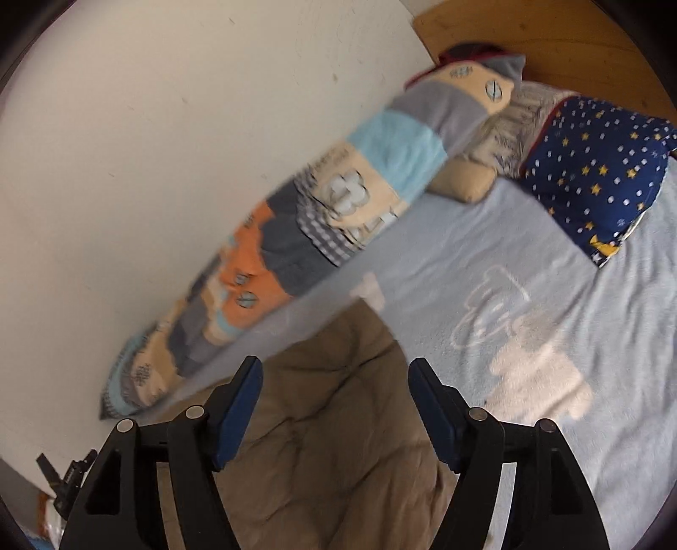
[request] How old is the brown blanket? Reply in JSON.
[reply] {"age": null, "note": "can't tell from the photo"}
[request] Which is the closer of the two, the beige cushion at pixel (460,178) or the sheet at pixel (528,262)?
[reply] That's the sheet.
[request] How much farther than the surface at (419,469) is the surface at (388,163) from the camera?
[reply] My estimate is 25.2 cm.
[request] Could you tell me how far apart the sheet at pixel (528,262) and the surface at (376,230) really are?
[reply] About 32.2 cm, straight-line.
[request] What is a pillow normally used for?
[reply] Resting the head
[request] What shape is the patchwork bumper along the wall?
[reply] It is long and narrow, like a padded strip.
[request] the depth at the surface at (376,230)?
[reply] 53.1 cm.
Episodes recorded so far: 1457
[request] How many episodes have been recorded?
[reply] 1457 episodes
